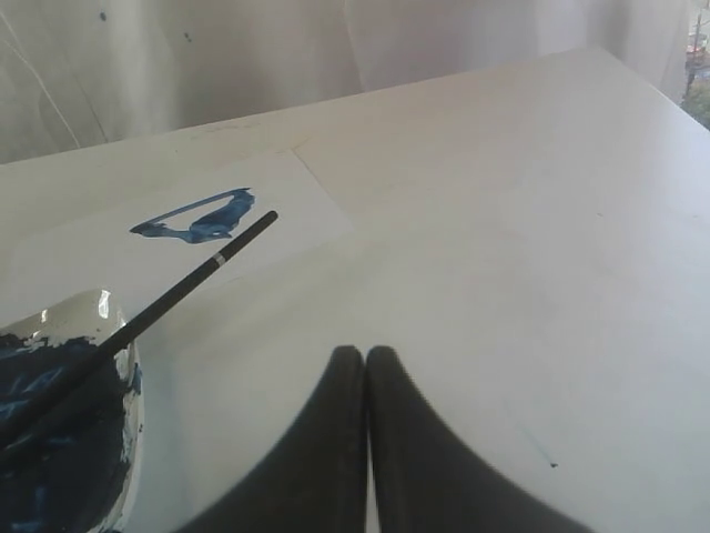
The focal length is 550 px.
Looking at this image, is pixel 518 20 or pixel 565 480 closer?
pixel 565 480

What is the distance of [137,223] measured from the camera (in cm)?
54.0

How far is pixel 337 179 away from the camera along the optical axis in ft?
1.73

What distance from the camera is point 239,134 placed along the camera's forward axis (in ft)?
2.19

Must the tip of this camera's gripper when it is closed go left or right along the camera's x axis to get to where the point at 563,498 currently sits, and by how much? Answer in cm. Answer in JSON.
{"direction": "right", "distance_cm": 9.2}

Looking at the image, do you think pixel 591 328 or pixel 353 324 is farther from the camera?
pixel 353 324

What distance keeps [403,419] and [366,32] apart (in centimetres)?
72.0

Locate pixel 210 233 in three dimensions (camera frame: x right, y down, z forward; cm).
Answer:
(-13.0, -0.8, 49.5)

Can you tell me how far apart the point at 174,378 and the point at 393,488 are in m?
0.32

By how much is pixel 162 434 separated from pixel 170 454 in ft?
0.05

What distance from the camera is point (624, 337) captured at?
310 millimetres

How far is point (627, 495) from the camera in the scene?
0.794 ft

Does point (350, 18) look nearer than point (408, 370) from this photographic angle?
No

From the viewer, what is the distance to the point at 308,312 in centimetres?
38.2

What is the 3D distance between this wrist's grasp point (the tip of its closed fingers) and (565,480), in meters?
0.18

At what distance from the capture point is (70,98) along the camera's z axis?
0.80 meters

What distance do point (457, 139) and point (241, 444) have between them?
14.16 inches

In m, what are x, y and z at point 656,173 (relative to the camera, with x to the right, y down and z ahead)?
(0.233, -0.053, 0.427)

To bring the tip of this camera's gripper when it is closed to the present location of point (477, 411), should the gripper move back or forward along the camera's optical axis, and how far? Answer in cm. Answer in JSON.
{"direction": "forward", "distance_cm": 17.1}

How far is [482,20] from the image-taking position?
0.72 metres

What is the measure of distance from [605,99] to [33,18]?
2.377 ft

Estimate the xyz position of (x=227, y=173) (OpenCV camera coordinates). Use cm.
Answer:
(-13.5, -7.4, 58.7)

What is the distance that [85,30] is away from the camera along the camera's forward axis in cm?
74.3

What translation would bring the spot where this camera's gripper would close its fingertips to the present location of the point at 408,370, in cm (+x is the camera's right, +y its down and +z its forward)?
(3.1, 4.1, 20.2)

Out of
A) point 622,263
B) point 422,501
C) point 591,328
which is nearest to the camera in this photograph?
point 422,501

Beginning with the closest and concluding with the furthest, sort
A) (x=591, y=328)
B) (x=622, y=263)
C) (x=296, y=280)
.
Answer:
1. (x=591, y=328)
2. (x=622, y=263)
3. (x=296, y=280)

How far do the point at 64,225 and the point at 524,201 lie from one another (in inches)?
17.81
